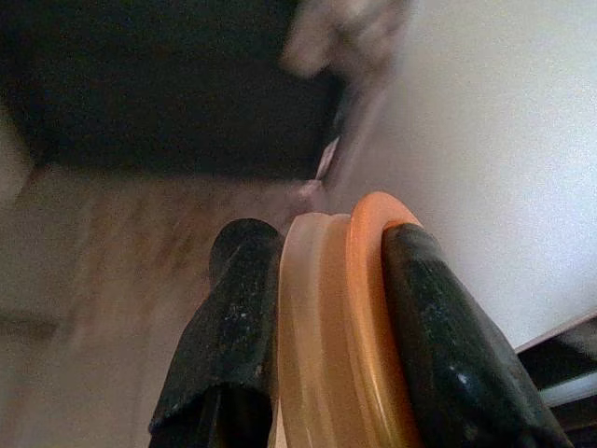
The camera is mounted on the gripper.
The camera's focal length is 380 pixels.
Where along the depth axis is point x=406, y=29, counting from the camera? 76.8 cm
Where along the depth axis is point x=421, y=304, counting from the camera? 6.4 cm
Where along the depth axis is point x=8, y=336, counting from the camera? 82.8 cm
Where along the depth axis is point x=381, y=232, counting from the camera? 9.0 cm
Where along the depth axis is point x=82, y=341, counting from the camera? 85.3 cm
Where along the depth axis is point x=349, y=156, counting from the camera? 101.3 cm
